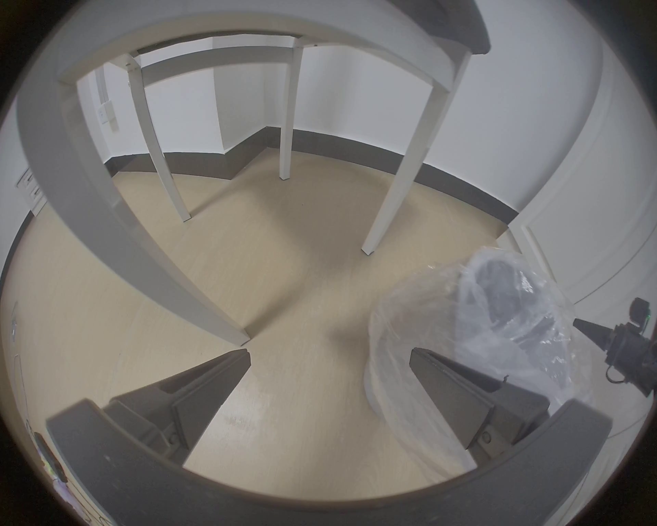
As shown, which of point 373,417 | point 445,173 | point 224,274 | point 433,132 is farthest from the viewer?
point 445,173

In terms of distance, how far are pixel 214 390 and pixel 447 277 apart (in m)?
0.18

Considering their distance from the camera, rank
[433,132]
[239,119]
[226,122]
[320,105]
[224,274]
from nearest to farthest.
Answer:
1. [433,132]
2. [224,274]
3. [226,122]
4. [239,119]
5. [320,105]

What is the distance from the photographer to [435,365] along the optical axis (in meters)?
0.07

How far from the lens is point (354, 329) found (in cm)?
31.9

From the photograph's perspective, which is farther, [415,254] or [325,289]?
[415,254]

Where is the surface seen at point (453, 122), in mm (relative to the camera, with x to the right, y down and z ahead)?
(457, -514, 450)

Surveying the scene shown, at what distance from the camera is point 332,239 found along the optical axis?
0.43 metres

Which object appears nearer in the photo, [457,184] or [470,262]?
[470,262]

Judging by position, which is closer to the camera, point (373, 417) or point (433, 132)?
point (433, 132)

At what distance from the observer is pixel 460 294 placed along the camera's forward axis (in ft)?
0.39

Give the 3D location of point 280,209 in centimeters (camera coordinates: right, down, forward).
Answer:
(-13.3, -14.9, 46.3)

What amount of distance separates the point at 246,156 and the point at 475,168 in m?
0.92

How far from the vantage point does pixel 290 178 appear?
0.55 meters

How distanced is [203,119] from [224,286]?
18.67 inches

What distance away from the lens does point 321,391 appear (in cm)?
25.3

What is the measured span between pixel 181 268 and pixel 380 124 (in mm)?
770

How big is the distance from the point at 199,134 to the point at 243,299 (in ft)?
1.67

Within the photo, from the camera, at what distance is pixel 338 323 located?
0.32m

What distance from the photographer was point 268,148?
65.9 cm

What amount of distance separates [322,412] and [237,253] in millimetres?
353

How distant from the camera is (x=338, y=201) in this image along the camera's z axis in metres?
0.52

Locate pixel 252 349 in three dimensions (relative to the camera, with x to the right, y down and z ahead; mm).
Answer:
(-132, 148, 273)
